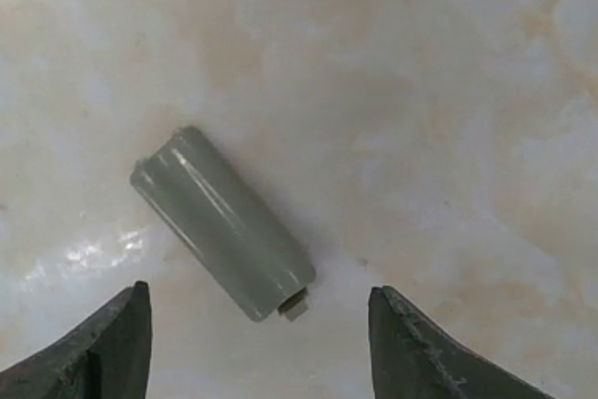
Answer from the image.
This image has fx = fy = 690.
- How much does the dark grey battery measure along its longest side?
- 6 cm
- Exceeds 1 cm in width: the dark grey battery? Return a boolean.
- true
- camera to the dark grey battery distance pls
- 19 cm
